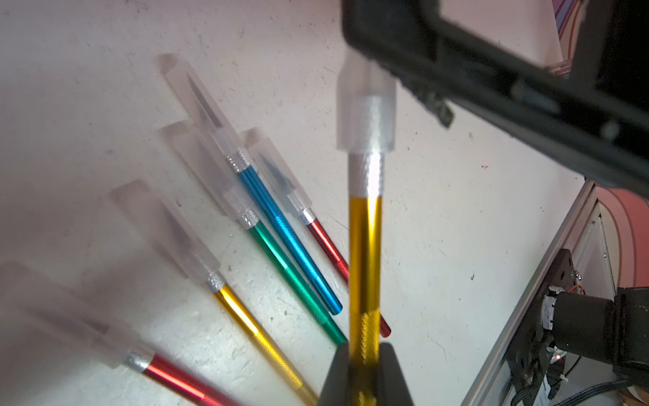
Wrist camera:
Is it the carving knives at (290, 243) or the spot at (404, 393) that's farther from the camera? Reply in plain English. That's the carving knives at (290, 243).
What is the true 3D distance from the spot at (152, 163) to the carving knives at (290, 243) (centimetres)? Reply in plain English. My estimate is 7.0 cm.
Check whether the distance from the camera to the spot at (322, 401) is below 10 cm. Yes
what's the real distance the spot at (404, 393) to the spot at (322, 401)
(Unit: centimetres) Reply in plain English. The distance is about 1.9 cm.
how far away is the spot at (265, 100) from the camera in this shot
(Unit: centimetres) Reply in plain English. I'd say 16.4 cm.
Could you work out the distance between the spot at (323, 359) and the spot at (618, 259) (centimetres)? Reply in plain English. About 64.7 cm, straight-line.
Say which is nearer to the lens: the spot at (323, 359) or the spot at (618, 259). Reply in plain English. That would be the spot at (323, 359).
